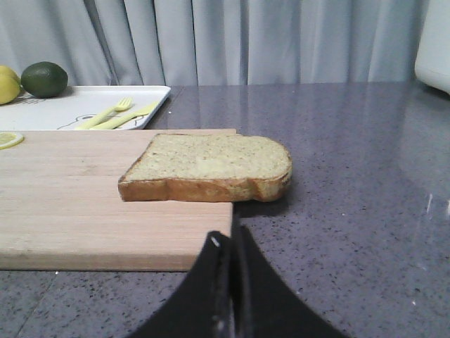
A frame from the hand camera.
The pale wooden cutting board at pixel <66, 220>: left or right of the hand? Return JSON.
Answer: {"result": "left"}
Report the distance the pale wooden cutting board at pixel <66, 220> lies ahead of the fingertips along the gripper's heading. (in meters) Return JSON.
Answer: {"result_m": 0.13}
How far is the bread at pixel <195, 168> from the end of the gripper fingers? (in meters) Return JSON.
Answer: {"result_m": 0.18}
